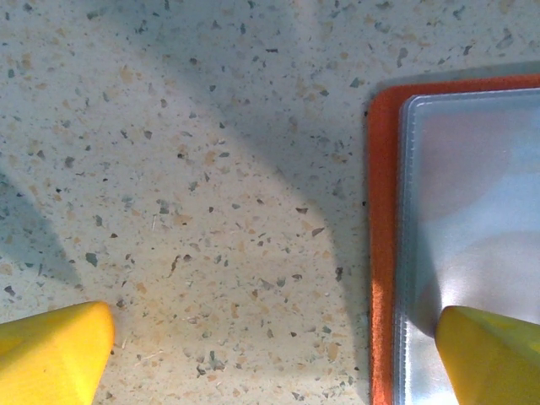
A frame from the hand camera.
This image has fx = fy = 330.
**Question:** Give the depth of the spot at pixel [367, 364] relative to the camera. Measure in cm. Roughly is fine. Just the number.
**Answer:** 10

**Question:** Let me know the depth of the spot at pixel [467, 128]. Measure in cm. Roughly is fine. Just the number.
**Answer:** 9

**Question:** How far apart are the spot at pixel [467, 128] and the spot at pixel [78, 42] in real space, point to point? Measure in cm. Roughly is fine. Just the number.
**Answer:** 11

